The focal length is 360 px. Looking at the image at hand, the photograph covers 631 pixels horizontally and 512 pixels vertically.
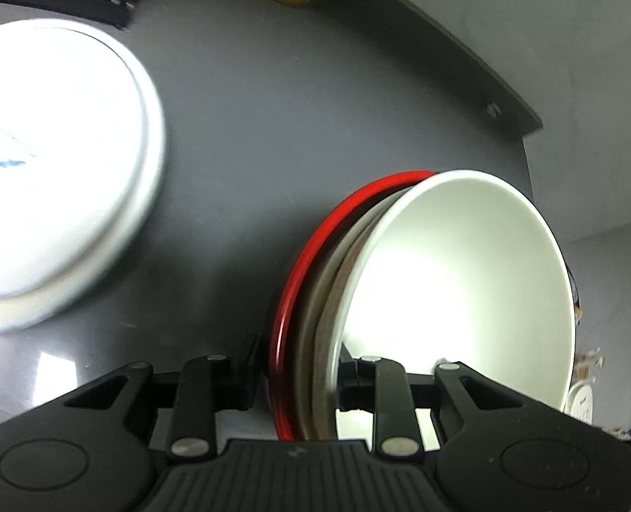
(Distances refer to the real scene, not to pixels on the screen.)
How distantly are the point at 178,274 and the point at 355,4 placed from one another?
1.229 feet

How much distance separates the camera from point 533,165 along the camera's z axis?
617 mm

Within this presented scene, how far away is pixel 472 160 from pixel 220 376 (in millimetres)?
432

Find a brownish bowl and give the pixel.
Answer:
(327, 301)

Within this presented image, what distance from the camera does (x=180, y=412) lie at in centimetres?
7.2

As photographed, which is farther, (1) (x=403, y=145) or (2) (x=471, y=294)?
(1) (x=403, y=145)

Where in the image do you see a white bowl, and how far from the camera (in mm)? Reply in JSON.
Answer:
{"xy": [458, 292], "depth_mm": 221}

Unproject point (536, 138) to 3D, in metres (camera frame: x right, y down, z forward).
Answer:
(0.399, -0.212, 0.544)

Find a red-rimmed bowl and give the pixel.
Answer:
(299, 273)

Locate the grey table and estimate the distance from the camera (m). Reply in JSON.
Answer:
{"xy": [299, 105], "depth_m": 0.298}

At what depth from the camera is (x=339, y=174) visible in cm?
30.5

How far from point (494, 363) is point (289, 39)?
329 mm

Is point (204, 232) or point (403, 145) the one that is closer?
point (204, 232)

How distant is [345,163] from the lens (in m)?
0.310

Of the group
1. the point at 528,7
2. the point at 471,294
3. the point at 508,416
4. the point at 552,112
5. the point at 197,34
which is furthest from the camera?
the point at 552,112

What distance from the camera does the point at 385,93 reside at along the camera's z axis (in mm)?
364

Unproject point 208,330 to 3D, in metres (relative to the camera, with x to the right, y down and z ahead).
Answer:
(-0.069, 0.048, 0.224)

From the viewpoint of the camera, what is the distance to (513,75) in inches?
16.83

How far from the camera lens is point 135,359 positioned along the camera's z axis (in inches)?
7.68

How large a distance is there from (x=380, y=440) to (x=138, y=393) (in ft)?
0.192

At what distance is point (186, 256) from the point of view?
0.739 feet
